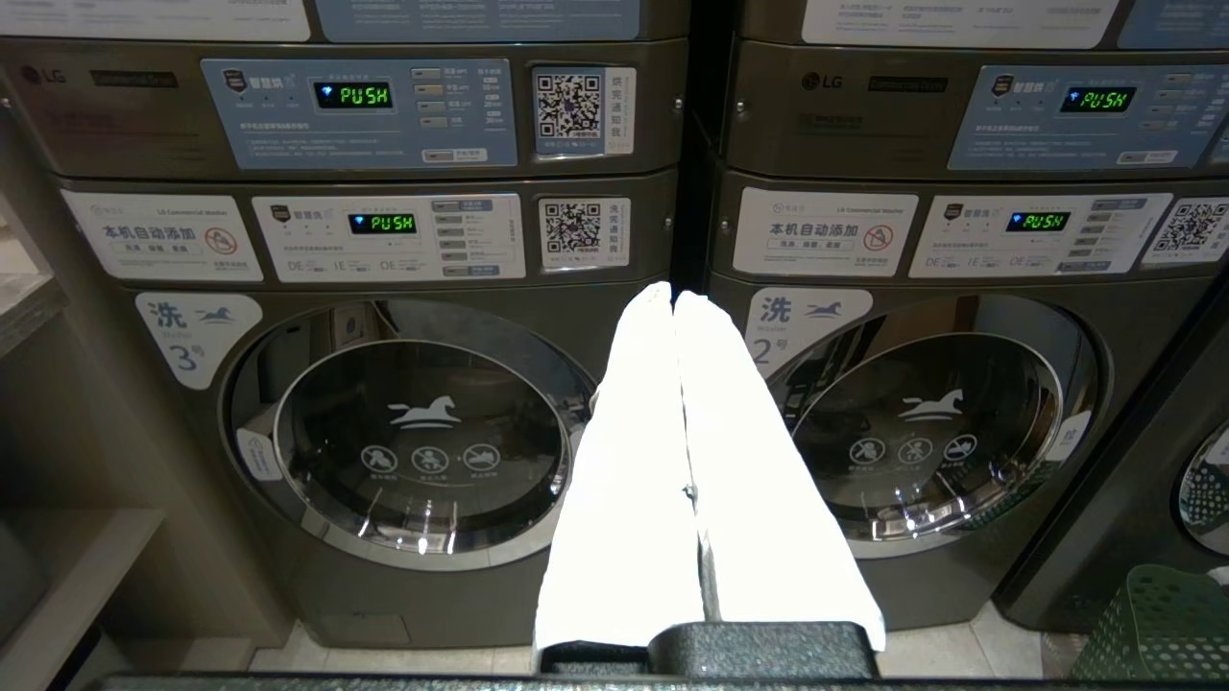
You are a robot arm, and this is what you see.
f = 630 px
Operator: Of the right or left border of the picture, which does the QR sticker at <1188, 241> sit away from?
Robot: Left.
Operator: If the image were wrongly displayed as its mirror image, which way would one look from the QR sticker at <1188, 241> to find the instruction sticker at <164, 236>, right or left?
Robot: Right.
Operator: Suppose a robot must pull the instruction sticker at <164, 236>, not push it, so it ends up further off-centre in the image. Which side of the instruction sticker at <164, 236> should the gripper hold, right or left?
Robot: Left.
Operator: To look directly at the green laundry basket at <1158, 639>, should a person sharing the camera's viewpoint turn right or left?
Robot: Right.
